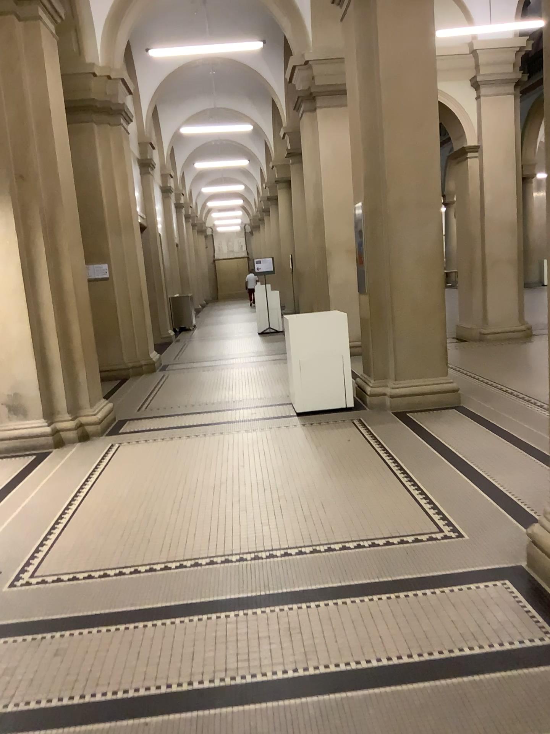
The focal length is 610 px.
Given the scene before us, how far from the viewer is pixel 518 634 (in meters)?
2.37

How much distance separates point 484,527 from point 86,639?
209 cm

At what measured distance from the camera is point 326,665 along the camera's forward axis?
2289 millimetres

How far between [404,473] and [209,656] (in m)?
2.21

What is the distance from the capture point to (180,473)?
15.3ft

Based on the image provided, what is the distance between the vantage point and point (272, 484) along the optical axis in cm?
426

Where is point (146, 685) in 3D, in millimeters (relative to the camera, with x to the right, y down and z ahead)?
(-484, 1191, 2270)

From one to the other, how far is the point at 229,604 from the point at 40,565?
1.22 metres

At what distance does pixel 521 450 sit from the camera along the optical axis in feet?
14.5

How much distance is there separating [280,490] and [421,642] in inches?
73.2

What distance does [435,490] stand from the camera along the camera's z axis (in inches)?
153

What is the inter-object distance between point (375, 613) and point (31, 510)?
2585 millimetres

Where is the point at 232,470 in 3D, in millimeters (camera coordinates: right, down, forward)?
(-335, 800, 4633)

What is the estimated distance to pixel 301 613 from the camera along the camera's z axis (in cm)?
265

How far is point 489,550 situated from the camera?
10.1ft

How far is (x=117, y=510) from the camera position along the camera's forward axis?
4.01 metres

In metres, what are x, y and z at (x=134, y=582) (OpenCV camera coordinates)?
(-0.71, 1.09, 3.06)
